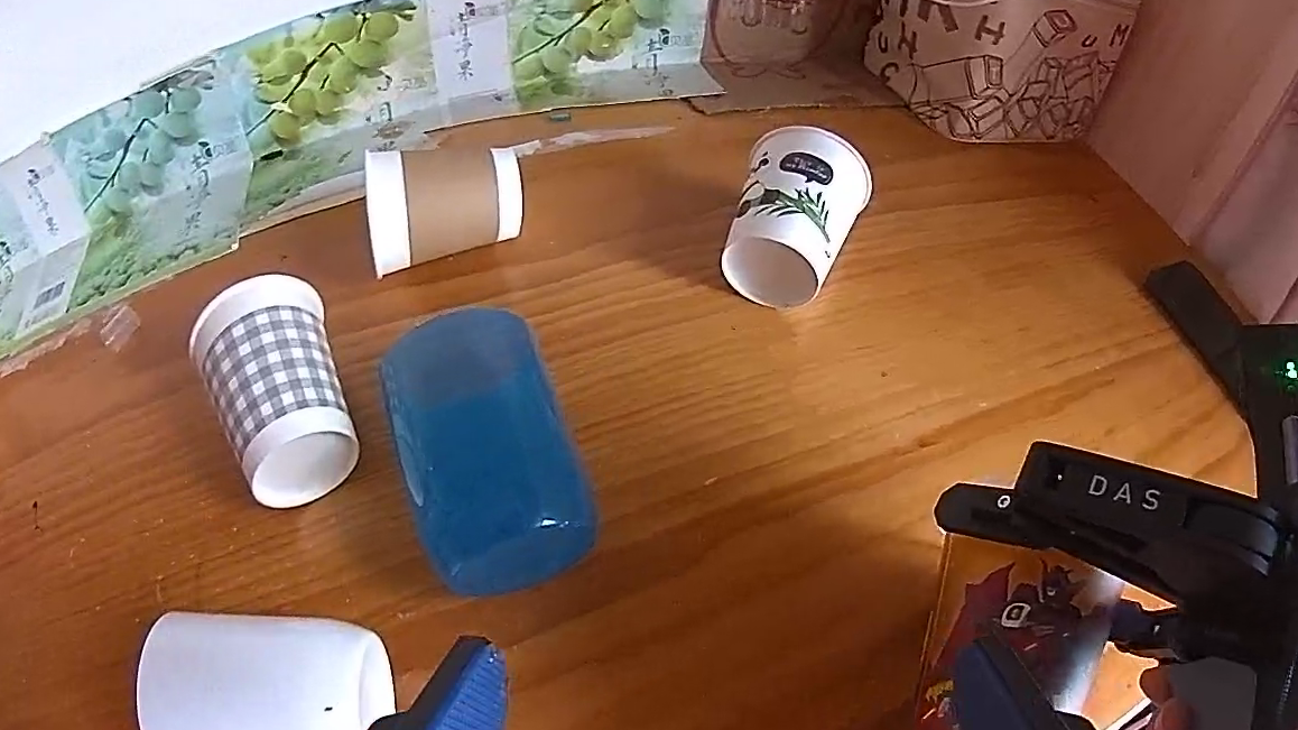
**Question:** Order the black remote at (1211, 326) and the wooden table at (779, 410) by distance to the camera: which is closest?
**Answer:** The wooden table

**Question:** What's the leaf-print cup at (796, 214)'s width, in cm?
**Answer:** Approximately 6.1 centimeters

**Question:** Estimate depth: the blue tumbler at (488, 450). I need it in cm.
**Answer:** Approximately 23.7 centimeters

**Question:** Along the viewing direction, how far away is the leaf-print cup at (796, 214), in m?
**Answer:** Approximately 0.325 meters

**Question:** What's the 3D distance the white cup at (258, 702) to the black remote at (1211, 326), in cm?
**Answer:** Approximately 59.2 centimeters

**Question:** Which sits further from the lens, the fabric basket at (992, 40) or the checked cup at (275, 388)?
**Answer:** The fabric basket

